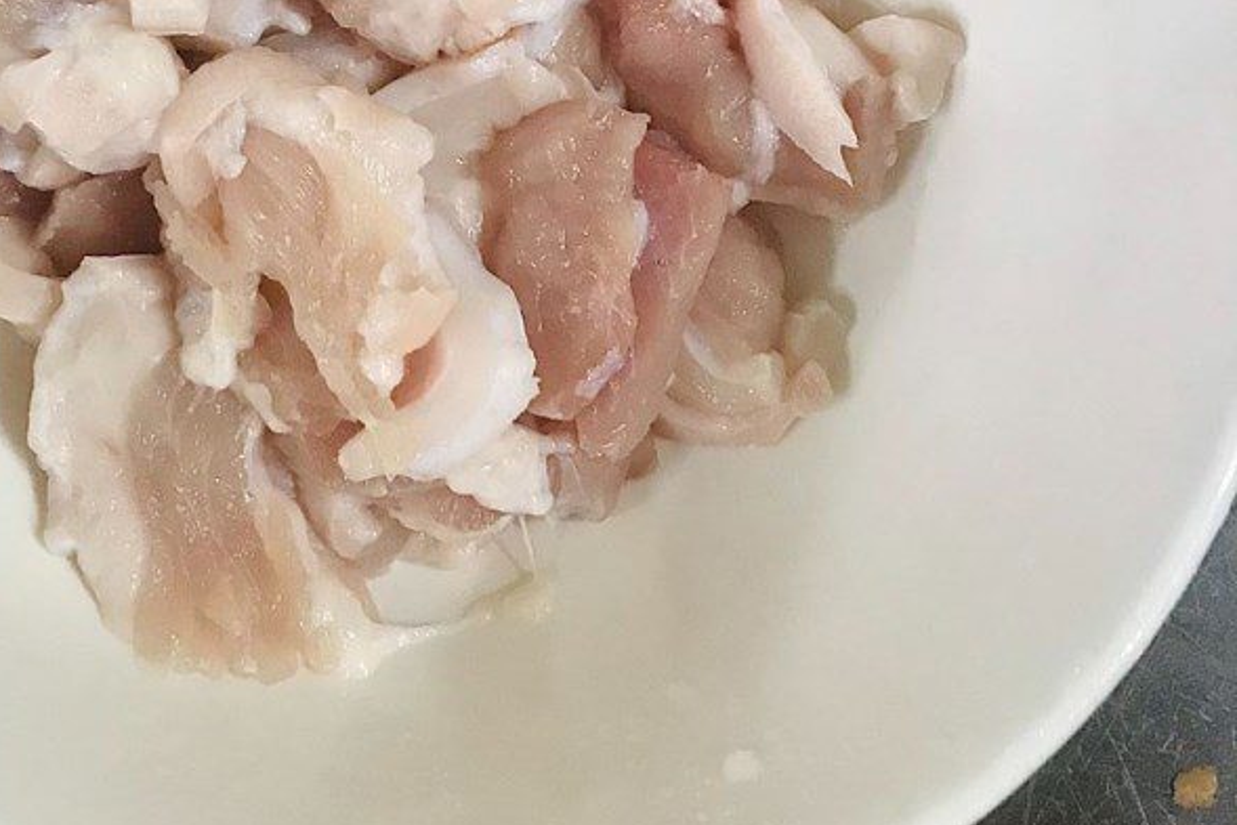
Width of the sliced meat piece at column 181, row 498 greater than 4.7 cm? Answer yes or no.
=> no
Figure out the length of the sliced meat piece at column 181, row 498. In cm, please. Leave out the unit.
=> 4.7
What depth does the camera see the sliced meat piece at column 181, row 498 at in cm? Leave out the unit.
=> 26.9
